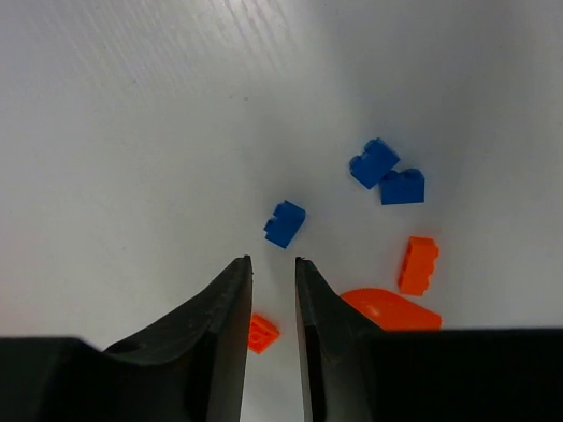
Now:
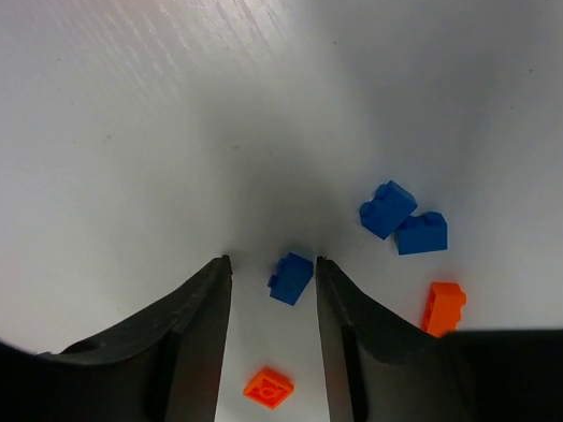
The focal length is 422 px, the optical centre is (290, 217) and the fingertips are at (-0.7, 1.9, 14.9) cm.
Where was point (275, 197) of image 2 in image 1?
[278, 145]
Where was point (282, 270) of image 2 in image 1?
[277, 215]
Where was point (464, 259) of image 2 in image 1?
[439, 212]
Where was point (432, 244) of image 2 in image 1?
[411, 196]
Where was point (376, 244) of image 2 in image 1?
[363, 193]
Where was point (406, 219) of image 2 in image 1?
[389, 172]
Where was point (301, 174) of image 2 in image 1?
[301, 125]
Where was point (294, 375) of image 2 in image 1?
[281, 321]
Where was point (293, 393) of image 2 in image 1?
[278, 339]
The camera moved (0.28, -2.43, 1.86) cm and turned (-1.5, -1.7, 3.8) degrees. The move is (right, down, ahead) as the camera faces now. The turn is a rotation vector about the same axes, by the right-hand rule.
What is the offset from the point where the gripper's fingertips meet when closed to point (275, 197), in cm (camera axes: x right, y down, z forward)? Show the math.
Match in image 1: (278, 145)
Lens distortion: small
Corrected for the turn = (278, 145) rotated by (1.5, 1.7, -3.8) degrees = (285, 134)
Shift in y = 134 − 197 = -63 px
Pixels from centre = 134 − 217 = -83 px
Depth = (focal length × move down − pixels from centre × move ahead) / shift = (422 × (-2.43) − (-83) × 1.86) / (-63) = (-1025.46 − (-154.38)) / (-63) = -871.08 / (-63) = 13.8 cm
Right of the camera = (x − centre x) × depth / focal length = (275 − 290) × 13.8 / 422 = -0.5 cm
Down from the camera = (y − centre y) × depth / focal length = (197 − 217) × 13.8 / 422 = -0.7 cm
From the fingertips = (right, down, depth) − fingertips = (-0.5, -0.7, 13.8) − (-0.7, 1.9, 14.9) = (0.2, -2.6, -1.1) cm
Between the fingers? no
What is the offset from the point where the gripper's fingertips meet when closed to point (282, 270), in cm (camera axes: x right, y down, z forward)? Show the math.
Match in image 1: (277, 215)
Lens distortion: small
Corrected for the turn = (277, 215) rotated by (1.5, 1.7, -3.8) degrees = (289, 204)
Shift in y = 204 − 270 = -66 px
Pixels from centre = 204 − 217 = -13 px
Depth = (focal length × move down − pixels from centre × move ahead) / shift = (422 × (-2.43) − (-13) × 1.86) / (-66) = (-1025.46 − (-24.18)) / (-66) = -1001.28 / (-66) = 15.2 cm
Right of the camera = (x − centre x) × depth / focal length = (282 − 290) × 15.2 / 422 = -0.3 cm
Down from the camera = (y − centre y) × depth / focal length = (270 − 217) × 15.2 / 422 = 1.9 cm
From the fingertips = (right, down, depth) − fingertips = (-0.3, 1.9, 15.2) − (-0.7, 1.9, 14.9) = (0.4, 0.0, 0.3) cm
Between the fingers? yes
